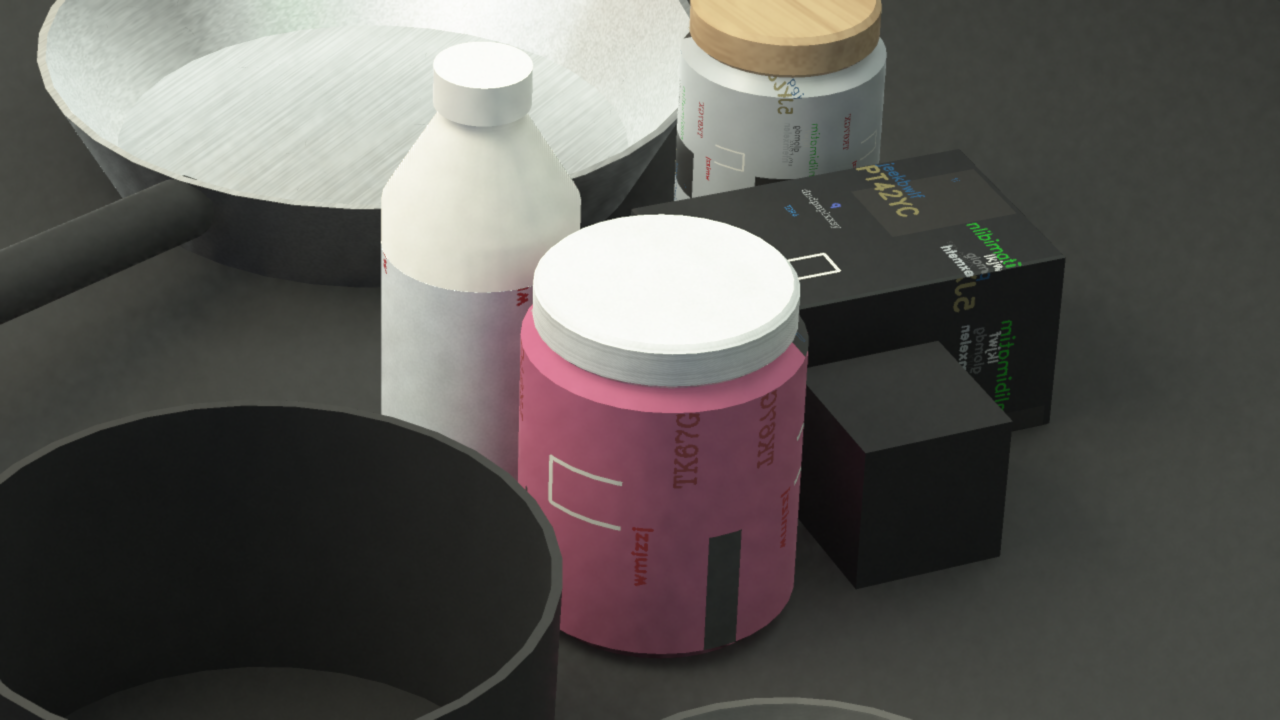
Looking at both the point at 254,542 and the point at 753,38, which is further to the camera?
the point at 753,38

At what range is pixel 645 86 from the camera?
1548mm

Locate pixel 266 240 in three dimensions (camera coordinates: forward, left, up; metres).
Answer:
(1.438, 0.127, 0.041)

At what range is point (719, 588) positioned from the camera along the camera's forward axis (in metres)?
1.26

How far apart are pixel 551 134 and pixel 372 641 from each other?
13.51 inches

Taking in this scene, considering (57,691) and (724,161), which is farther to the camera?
(724,161)

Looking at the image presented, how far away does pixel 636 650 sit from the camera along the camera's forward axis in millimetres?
1267

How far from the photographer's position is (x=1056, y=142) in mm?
1560

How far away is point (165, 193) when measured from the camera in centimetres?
141.3

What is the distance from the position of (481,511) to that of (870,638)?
15.2 centimetres

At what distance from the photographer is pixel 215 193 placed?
1.42m

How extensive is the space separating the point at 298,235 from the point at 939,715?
0.31m

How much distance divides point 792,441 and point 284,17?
422 mm

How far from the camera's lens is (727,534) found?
1.25 meters

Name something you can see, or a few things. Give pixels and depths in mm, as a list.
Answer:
- bottle [469, 251]: 1271 mm
- cube [902, 465]: 1292 mm

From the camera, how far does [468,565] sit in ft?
3.98

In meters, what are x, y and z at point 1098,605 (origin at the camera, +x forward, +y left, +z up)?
(1.307, -0.142, -0.076)

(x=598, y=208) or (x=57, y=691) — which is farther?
(x=598, y=208)
